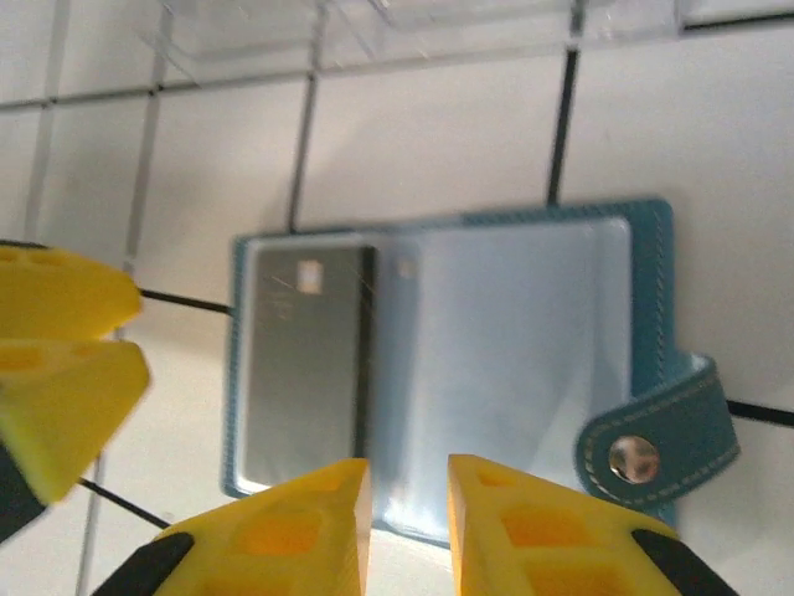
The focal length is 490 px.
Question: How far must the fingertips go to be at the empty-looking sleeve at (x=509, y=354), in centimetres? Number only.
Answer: 6.1

